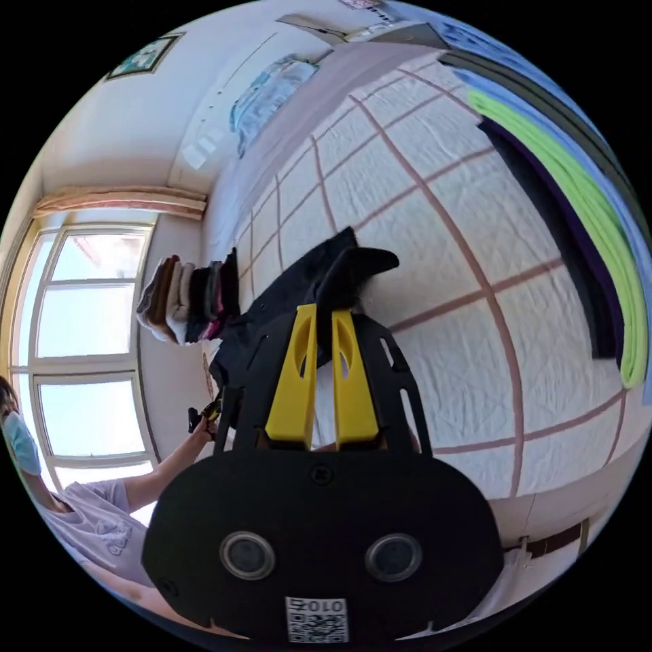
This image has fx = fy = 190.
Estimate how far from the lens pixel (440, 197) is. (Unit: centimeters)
Approximately 20.1 cm.
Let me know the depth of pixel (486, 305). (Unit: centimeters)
Approximately 17.7 cm.
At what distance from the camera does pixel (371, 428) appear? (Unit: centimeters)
Approximately 6.1 cm.
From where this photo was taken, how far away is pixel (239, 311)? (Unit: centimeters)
Approximately 68.0 cm.
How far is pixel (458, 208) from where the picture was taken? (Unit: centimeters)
Approximately 18.7 cm.
